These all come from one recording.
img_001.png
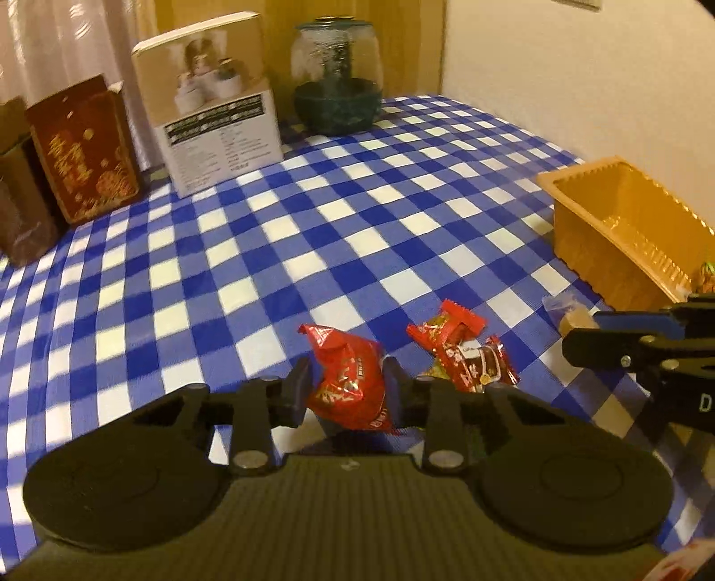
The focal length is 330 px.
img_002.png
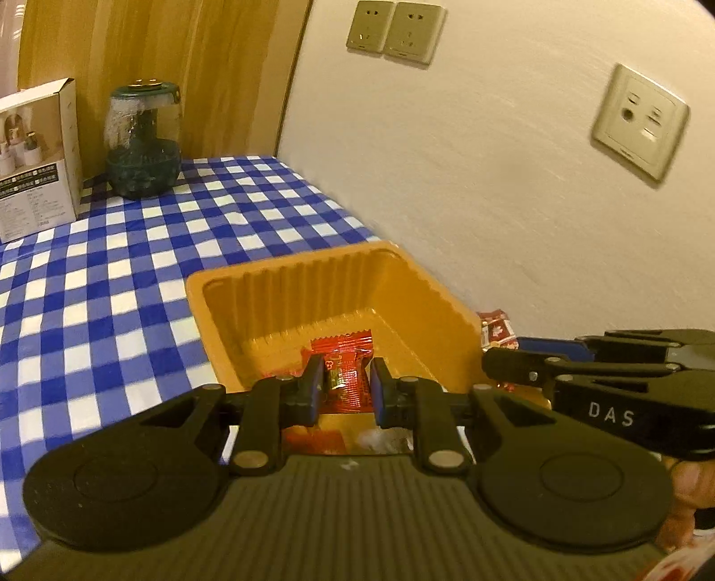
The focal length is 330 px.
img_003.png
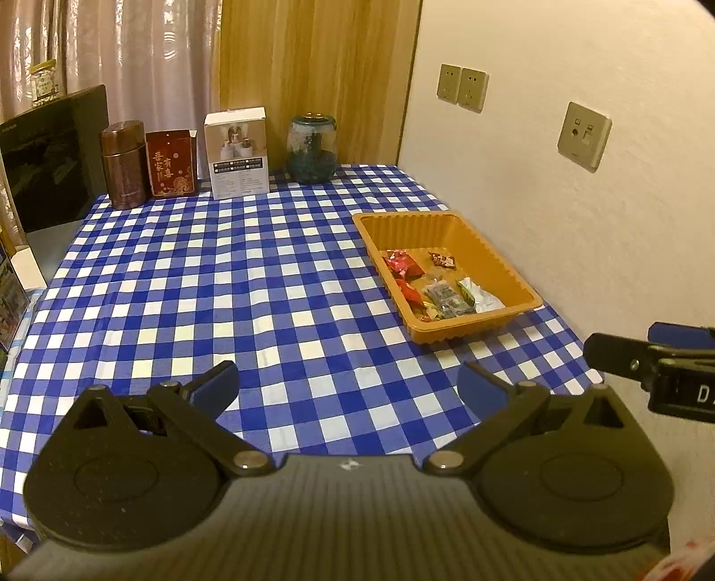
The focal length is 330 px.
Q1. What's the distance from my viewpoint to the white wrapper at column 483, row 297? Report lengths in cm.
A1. Around 46.2 centimeters.

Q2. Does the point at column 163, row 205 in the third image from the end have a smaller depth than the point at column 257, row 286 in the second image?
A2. No.

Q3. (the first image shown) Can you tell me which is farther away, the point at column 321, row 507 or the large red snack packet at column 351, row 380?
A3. The large red snack packet at column 351, row 380.

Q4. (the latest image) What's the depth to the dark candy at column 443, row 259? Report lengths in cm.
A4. Around 56.4 centimeters.

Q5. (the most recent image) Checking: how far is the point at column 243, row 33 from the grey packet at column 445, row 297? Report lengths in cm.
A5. Around 72.1 centimeters.

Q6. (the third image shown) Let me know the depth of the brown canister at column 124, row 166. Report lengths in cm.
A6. Around 58.8 centimeters.

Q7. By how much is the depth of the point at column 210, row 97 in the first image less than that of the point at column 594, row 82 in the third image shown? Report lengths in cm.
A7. 4.6 centimeters.

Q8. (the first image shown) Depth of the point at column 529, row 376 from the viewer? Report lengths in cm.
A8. Around 17.8 centimeters.

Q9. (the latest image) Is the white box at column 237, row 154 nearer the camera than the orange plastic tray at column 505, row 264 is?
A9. No.

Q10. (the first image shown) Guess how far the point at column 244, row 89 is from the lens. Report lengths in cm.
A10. Around 29.6 centimeters.

